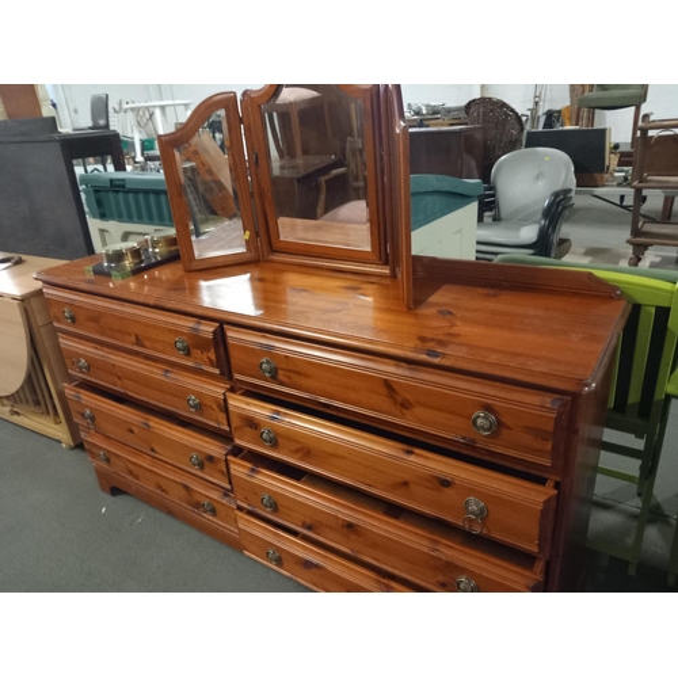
**Give me the range from the camera to the mirror frame at 373,183.
1) 1.71 m
2) 2.62 m**
1)

**Estimate the camera's range to the drawer front at 406,395.
1) 1.47 m
2) 2.14 m
3) 1.01 m**
1)

**Under 0.95 m from the camera, the wooden mirror stand at 294,179?
1) Yes
2) No**
2)

**Is point 12,155 further back in the scene than point 419,380?
1) No
2) Yes**
2)

**Looking at this photo, what's the depth of point 416,370?
1) 0.48 m
2) 0.83 m
3) 1.45 m
4) 0.28 m**
3)

**What is the direct line distance between the mirror frame at 373,183 and the drawer front at 406,395?
1) 0.52 m
2) 0.34 m
3) 0.80 m
4) 1.23 m**
1)

**what is distance of point 604,342 to the camera
1) 1.41 m
2) 0.92 m
3) 2.16 m**
1)

